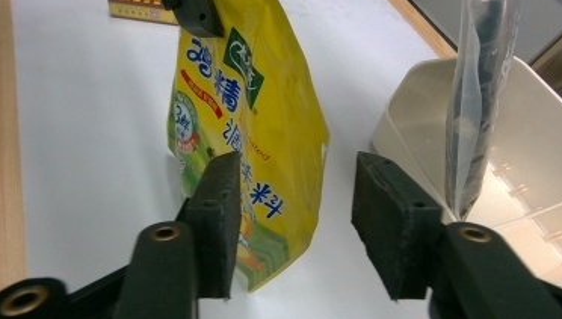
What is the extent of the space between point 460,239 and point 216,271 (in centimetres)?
5.2

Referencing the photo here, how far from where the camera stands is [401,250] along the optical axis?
0.249ft

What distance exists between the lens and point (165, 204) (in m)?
0.268

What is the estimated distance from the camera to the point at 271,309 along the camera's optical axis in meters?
0.242

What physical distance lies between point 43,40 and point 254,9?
0.331m

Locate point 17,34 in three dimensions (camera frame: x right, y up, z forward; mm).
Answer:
(-279, 133, 334)

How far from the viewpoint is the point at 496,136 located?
0.352 meters

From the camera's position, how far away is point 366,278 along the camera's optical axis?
0.269 m

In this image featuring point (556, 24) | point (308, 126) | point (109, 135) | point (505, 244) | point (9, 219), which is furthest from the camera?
point (556, 24)

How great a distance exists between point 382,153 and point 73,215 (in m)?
0.278

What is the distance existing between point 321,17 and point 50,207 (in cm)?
38.9

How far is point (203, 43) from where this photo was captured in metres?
0.153

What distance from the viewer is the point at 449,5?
57.89 inches

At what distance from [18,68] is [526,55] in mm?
1535

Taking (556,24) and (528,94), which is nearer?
(528,94)

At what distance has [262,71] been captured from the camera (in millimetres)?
127

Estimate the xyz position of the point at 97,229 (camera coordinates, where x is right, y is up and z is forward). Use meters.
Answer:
(-0.141, -0.053, 0.247)

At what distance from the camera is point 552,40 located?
1.169m

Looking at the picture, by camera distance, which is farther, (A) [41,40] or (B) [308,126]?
(A) [41,40]

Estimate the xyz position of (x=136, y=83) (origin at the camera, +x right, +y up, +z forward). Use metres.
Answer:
(-0.147, 0.077, 0.329)

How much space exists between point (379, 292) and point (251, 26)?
0.229 metres

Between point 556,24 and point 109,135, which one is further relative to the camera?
point 556,24

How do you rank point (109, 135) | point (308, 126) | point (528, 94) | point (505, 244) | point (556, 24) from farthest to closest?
1. point (556, 24)
2. point (528, 94)
3. point (109, 135)
4. point (308, 126)
5. point (505, 244)
